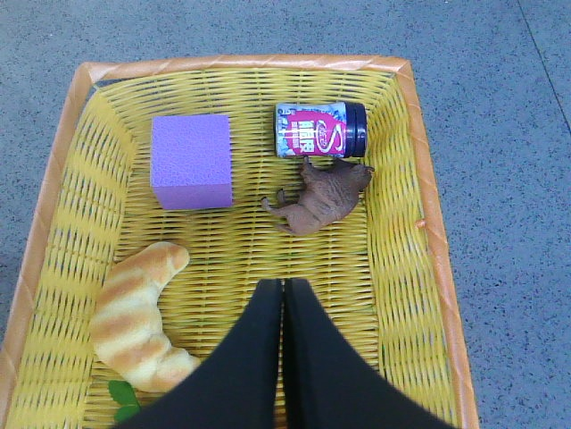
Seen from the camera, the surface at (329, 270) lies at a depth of 36.7cm.
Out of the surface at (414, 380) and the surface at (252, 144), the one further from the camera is the surface at (252, 144).
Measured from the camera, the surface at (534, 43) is 47.3cm away.
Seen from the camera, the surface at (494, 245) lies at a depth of 38.4cm.
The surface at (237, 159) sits 40.7cm from the camera.
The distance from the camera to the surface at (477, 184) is 40.7cm.
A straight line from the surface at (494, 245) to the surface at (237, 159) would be 23.9cm long.
